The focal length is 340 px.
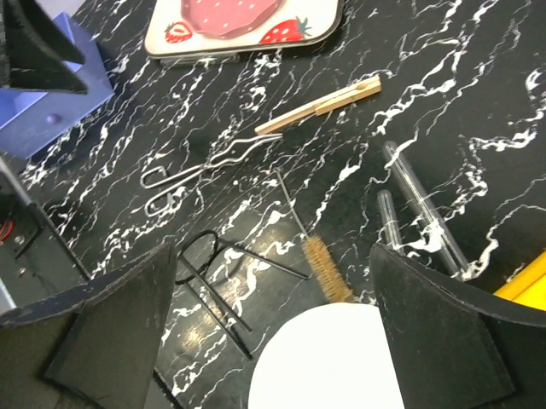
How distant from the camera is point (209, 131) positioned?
512mm

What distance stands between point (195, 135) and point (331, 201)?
24.2 cm

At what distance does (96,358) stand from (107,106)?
0.623m

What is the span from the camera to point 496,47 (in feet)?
1.327

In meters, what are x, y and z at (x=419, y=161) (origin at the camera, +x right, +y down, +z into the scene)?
(0.171, -0.056, 0.398)

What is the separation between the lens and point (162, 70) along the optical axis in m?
0.582

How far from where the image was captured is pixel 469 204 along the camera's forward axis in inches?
14.44

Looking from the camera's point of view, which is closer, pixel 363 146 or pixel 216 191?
pixel 363 146

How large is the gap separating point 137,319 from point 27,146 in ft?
2.228

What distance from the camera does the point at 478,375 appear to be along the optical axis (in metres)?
0.070

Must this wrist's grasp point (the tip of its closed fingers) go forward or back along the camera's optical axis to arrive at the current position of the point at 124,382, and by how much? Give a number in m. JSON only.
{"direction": "back", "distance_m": 0.051}

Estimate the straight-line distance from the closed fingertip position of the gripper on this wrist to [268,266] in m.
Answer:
0.279

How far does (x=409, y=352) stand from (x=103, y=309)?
3.61 inches

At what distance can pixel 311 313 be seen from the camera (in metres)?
0.349

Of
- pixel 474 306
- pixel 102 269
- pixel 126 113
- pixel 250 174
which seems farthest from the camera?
pixel 126 113

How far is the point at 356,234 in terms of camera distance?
398 millimetres

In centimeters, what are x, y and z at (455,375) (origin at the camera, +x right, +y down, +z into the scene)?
(4.2, 4.0, 7.8)

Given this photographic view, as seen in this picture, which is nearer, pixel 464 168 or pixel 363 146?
pixel 464 168

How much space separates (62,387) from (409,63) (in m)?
0.484

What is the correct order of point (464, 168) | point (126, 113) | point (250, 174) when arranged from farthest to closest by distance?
point (126, 113) → point (250, 174) → point (464, 168)

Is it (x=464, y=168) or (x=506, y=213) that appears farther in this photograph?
(x=464, y=168)

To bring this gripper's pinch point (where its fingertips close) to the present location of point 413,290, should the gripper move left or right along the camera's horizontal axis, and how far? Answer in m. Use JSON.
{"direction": "right", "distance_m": 0.044}

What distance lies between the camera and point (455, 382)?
79mm

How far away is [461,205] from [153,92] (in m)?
0.508

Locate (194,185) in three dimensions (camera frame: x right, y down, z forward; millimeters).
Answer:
(-120, -34, 493)

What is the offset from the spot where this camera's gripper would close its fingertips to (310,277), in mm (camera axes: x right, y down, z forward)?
(43, 64, 253)

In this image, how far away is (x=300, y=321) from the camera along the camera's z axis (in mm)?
351
